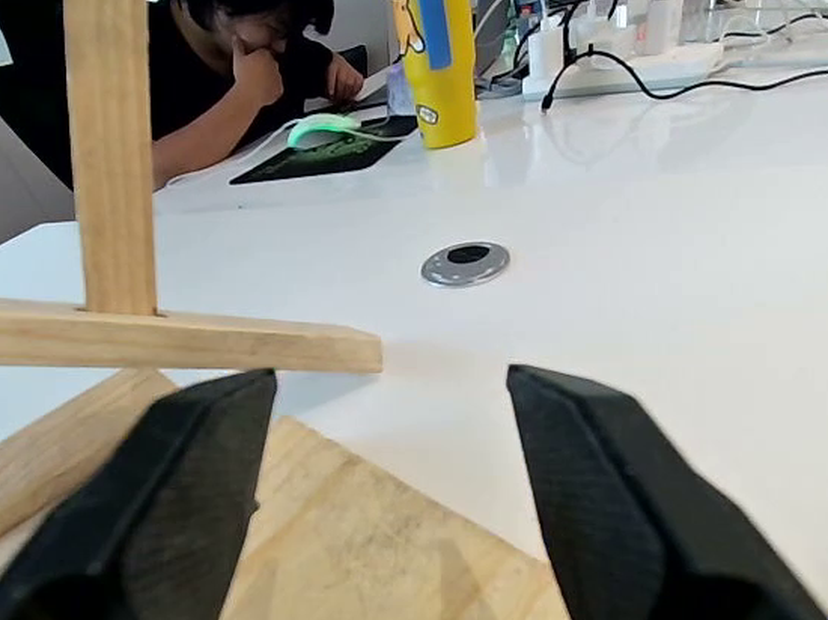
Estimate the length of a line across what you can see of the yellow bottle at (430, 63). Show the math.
Actual span ~ 7.6 cm
Edges: (406, 66), (474, 58)
Apparent span = sqrt((474 - 406)**2 + (66 - 58)**2) = 68 px
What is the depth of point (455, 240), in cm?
33.6
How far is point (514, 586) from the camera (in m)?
0.12
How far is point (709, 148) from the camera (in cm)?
35.5
